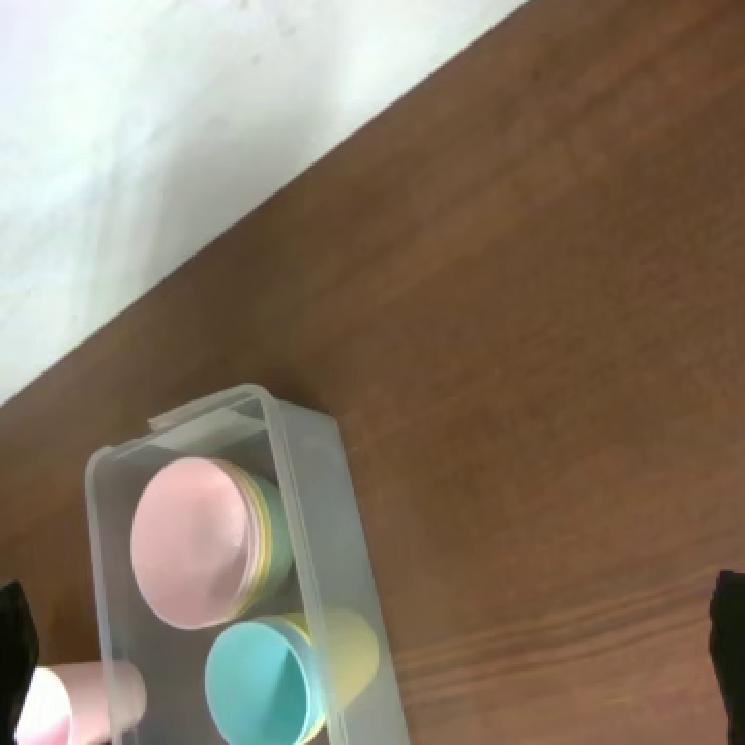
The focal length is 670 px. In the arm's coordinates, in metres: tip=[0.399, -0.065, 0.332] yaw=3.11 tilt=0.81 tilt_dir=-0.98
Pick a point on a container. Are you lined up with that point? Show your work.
Container: pixel (241, 425)
Spot straight below the gripper: (673, 537)
Error right in the image ≈ -0.278 m
Error up in the image ≈ 0.073 m
Image right, in the arm's axes = (cos(yaw), sin(yaw)) = (cos(3.11), sin(3.11)) = (-1.000, 0.032)
Image up, in the arm's axes = (-sin(yaw), cos(yaw)) = (-0.032, -1.000)
Move = error right · image right + error up · image up = -0.278 · (-1.000, 0.032) + 0.073 · (-0.032, -1.000) = (0.276, -0.082) m
Target = tip + move = (0.399, -0.065) + (0.276, -0.082) = (0.675, -0.147) m
Length of the move = √(0.276² + (-0.082)²) = 0.288 m
Lined up (within 0.02 m)? 0.288 ≥ 0.02, so no
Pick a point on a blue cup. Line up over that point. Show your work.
Blue cup: pixel (263, 675)
Spot straight below the gripper: (673, 537)
Error right in the image ≈ -0.217 m
Error up in the image ≈ -0.083 m
Image right, in the arm's axes = (cos(yaw), sin(yaw)) = (cos(3.11), sin(3.11)) = (-1.000, 0.032)
Image up, in the arm's axes = (-sin(yaw), cos(yaw)) = (-0.032, -1.000)
Move = error right · image right + error up · image up = -0.217 · (-1.000, 0.032) + (-0.083) · (-0.032, -1.000) = (0.220, 0.076) m
Target = tip + move = (0.399, -0.065) + (0.220, 0.076) = (0.619, 0.011) m
Length of the move = √(0.220² + 0.076²) = 0.233 m
Lined up already (within 0.02 m)? 0.233 ≥ 0.02, so no
